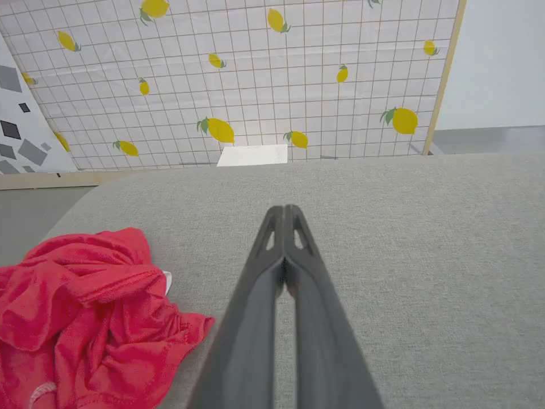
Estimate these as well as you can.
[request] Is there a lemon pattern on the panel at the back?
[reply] Yes, there is.
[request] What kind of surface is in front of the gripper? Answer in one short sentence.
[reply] It is a flat, plain grey surface.
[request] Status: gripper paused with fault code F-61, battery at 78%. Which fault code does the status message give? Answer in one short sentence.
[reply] The fault code is F-61.
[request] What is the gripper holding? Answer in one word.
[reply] Nothing
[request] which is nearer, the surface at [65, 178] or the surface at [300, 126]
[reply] surface at [300, 126]
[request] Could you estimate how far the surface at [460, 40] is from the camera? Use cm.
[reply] 86.8
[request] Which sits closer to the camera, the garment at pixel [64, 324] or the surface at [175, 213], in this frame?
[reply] garment at pixel [64, 324]
